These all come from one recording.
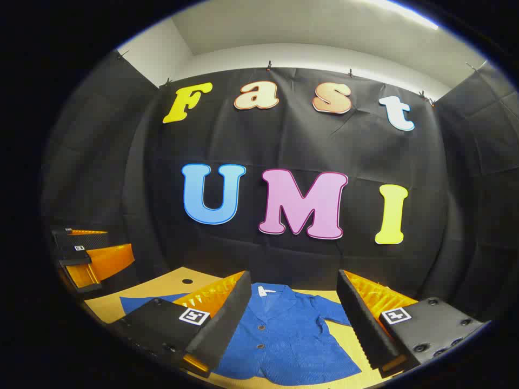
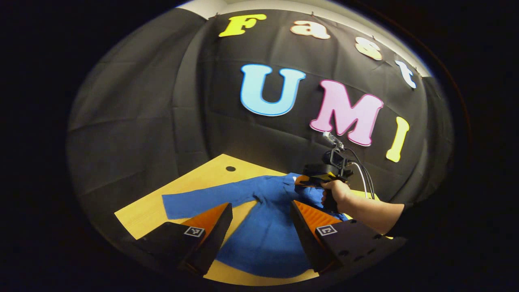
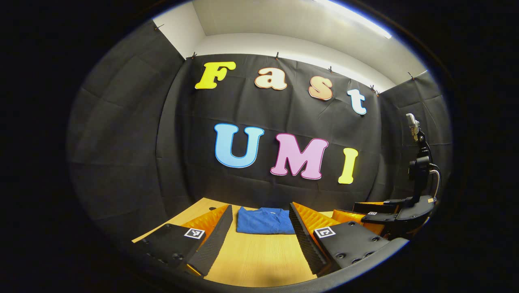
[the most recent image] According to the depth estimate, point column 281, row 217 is 70.1 cm from the camera.
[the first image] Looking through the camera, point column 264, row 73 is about 76.6 cm away.
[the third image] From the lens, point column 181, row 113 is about 83.6 cm away.
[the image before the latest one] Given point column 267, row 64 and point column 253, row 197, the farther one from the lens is point column 267, row 64.
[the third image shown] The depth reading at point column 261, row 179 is 84.2 cm.
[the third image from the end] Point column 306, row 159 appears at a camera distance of 68.4 cm.
